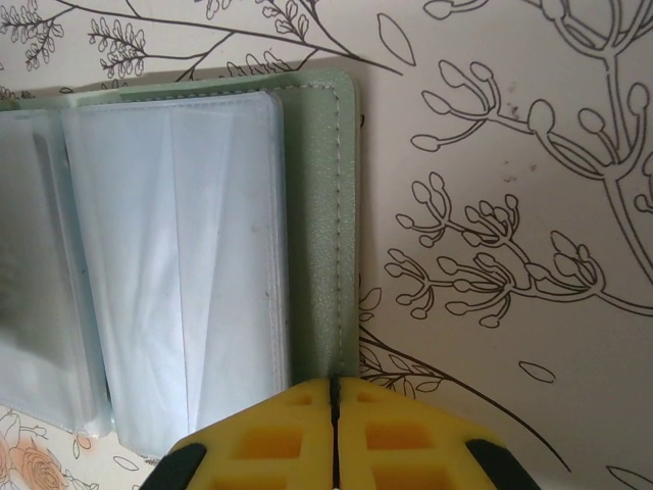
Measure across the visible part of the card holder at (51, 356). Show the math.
True span: about 9.6 cm
Opposite edges: (11, 112), (57, 424)
Apparent span = sqrt((57 - 11)^2 + (424 - 112)^2) = 315 px
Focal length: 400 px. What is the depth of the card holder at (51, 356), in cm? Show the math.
Depth = focal length * true span / apparent span = 400 * 9.6 / 315 = 12.2 cm
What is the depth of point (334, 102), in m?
0.079
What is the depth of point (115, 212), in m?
0.099
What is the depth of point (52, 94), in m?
0.110
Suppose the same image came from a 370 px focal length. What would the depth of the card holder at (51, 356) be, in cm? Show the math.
Depth = focal length * true span / apparent span = 370 * 9.6 / 315 = 11.3 cm
